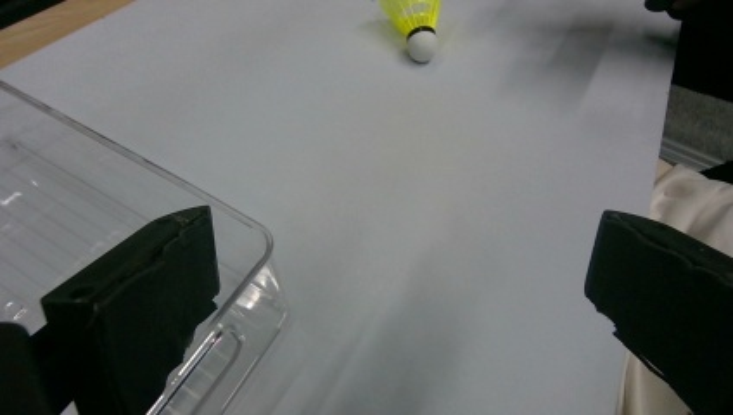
1. Point to the shuttlecock. Answer "None" if you can't see it.
417,26
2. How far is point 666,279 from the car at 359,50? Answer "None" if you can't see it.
None
